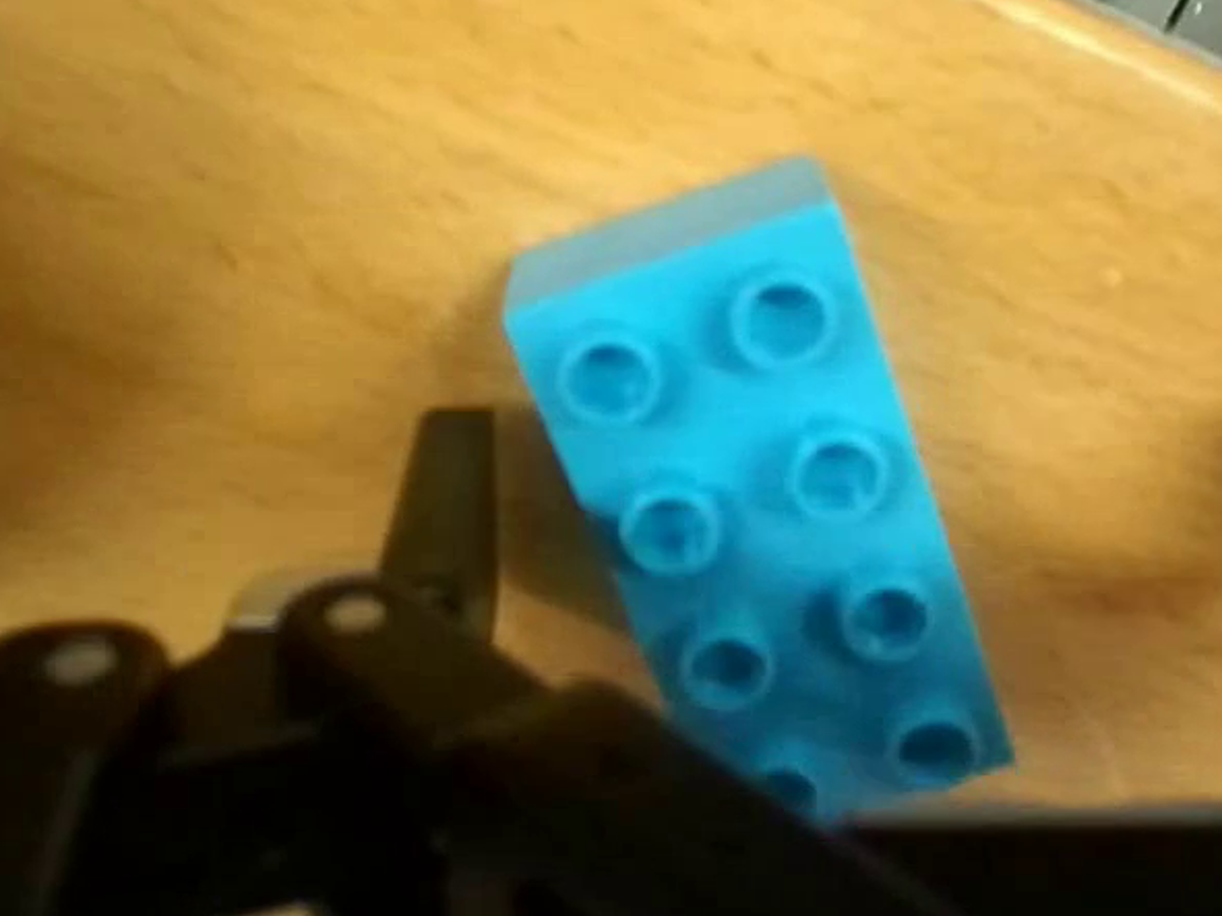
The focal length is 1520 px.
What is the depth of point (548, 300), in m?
0.153
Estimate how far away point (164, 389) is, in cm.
17.6
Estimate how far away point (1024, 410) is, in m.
0.175
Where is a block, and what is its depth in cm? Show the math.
Position in the image: (695, 346)
Opposite edges: (607, 564), (917, 455)
Size in the image = sqrt((917 - 607)^2 + (564 - 455)^2) = 329 px
Physical size ≈ 3.5 cm
Distance = focal length * physical size / size in the image = 1520 * 3.5 / 329 = 16.2 cm
